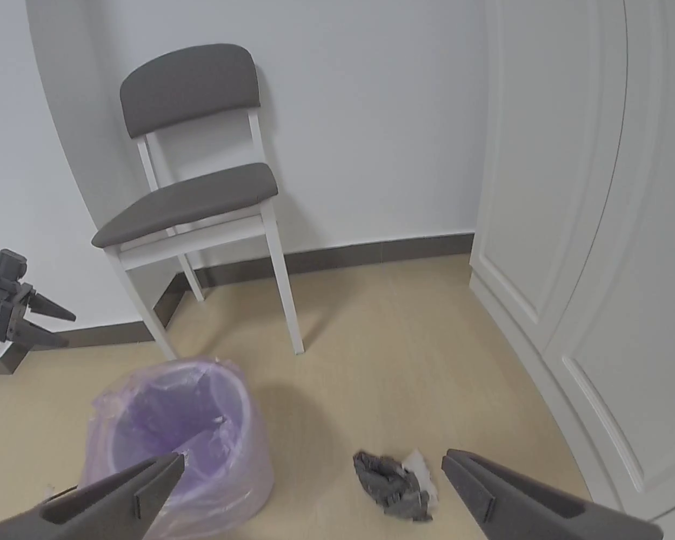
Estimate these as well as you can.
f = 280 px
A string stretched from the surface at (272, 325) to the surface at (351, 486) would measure 52.2 centimetres.
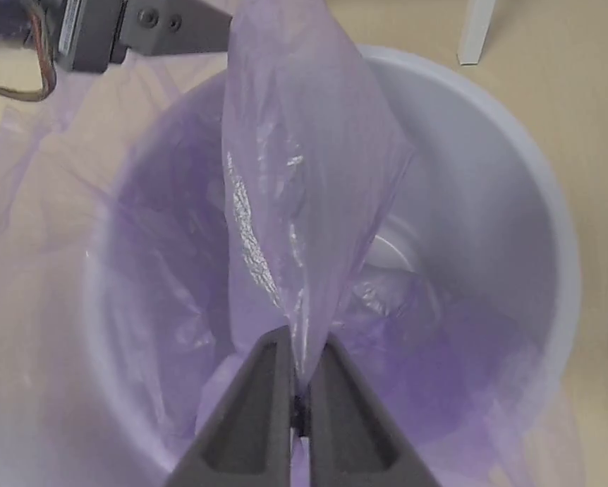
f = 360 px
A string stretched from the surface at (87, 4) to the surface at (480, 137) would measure 18.1 centimetres.
